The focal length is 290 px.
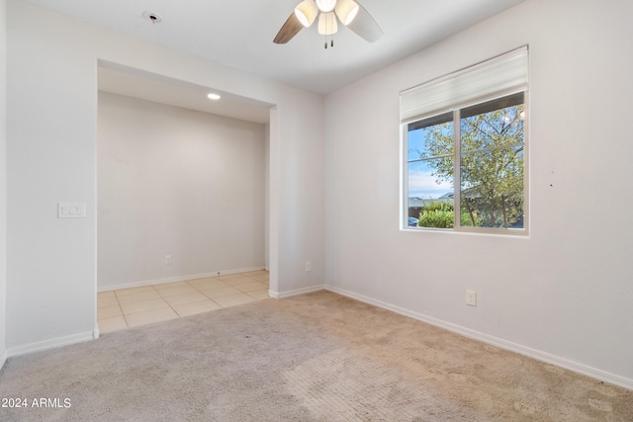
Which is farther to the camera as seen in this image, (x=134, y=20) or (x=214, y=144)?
(x=214, y=144)

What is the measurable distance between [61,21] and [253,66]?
1.58 metres

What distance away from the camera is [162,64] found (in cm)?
276

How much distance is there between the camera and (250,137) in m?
5.22

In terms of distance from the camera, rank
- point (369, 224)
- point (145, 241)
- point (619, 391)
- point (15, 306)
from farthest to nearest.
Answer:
point (145, 241), point (369, 224), point (15, 306), point (619, 391)

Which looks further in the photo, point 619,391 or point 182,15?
point 182,15

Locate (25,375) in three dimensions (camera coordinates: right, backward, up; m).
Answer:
(-1.87, -1.89, -1.06)

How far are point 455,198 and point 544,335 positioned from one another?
121 centimetres

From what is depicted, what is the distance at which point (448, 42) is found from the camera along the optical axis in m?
2.61

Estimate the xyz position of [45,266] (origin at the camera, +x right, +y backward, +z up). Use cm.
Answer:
(-208, -225, -42)

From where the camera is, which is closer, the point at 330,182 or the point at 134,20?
the point at 134,20

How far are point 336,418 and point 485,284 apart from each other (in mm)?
1607

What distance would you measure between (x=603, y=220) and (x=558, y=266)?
0.39 metres

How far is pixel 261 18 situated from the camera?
2.35m

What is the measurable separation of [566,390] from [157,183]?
4.84 metres

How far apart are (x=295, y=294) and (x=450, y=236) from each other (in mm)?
1986

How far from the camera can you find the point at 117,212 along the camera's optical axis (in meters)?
4.04

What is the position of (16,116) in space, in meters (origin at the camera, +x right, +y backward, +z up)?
(-2.19, -2.14, 0.69)

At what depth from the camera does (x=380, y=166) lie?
323 cm

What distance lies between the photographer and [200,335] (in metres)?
2.50

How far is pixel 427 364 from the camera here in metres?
2.03

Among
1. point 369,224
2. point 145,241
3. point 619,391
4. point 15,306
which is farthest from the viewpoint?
point 145,241

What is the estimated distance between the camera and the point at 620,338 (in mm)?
1776
